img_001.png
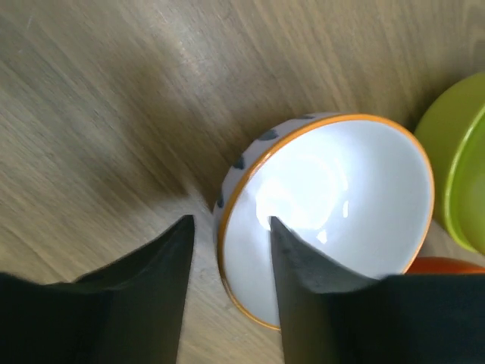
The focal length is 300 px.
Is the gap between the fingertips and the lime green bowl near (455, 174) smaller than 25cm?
yes
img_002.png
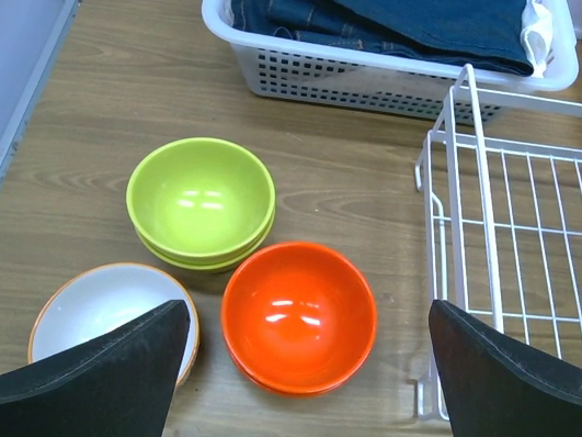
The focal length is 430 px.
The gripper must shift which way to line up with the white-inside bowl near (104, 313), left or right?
left
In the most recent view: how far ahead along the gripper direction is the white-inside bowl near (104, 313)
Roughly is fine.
9cm
